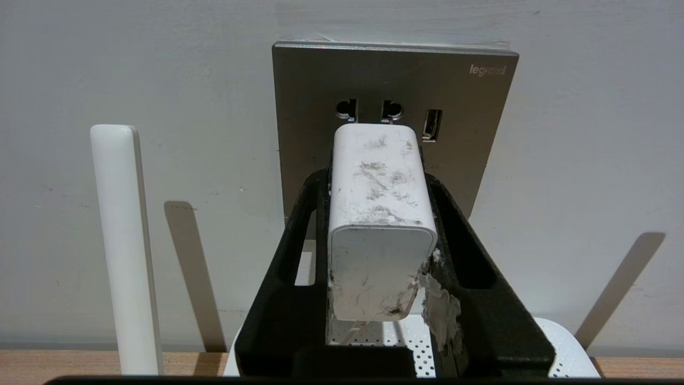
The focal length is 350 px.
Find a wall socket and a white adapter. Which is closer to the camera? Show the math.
Wall socket: pixel (445, 83), depth ≈ 12.0 cm
White adapter: pixel (381, 230), depth ≈ 8.8 cm
Depths: 8.8 < 12.0
Closer to the camera: white adapter
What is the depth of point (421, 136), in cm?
13.2
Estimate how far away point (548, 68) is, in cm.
12.6
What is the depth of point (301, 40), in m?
0.12
